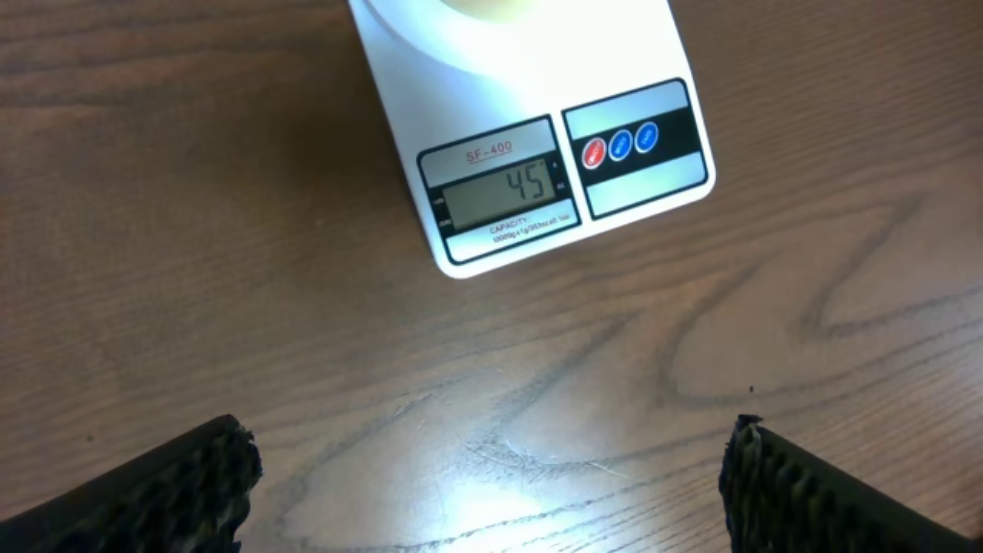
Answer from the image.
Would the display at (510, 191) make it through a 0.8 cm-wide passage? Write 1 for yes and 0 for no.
0

